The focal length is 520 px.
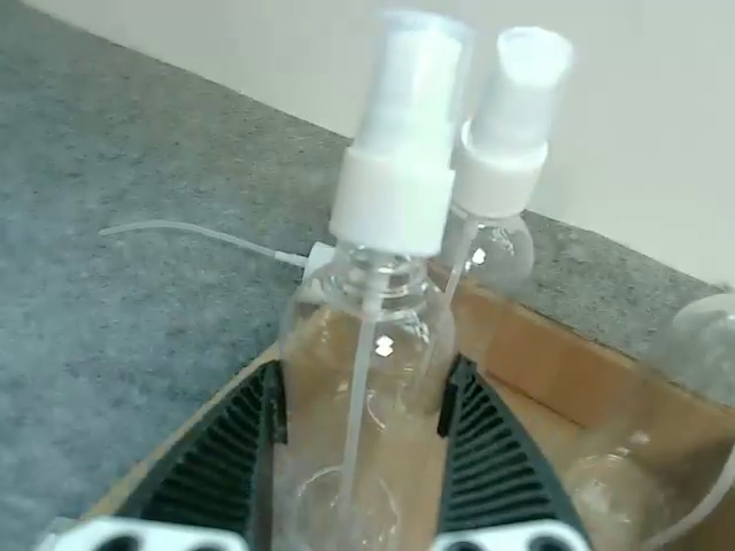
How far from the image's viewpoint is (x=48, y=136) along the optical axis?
0.316m

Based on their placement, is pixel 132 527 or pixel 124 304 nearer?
pixel 132 527

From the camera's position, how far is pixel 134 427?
185 mm

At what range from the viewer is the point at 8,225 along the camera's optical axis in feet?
0.828

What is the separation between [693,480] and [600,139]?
0.188 metres

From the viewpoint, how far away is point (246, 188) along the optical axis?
0.307 metres

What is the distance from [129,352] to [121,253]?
0.064 meters

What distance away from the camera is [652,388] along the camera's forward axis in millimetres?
188

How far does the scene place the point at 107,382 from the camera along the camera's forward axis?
7.73 inches

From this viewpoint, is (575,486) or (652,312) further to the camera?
(652,312)

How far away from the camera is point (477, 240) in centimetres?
13.9

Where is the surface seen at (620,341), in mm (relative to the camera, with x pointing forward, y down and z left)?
(256, 32, -118)

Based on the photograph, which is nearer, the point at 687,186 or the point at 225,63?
the point at 687,186

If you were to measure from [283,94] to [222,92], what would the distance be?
1.97 inches

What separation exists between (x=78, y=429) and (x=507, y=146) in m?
0.170

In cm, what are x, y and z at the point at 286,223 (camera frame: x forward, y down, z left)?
(28.8, -3.0, 5.3)

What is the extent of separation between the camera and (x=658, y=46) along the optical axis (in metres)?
0.261
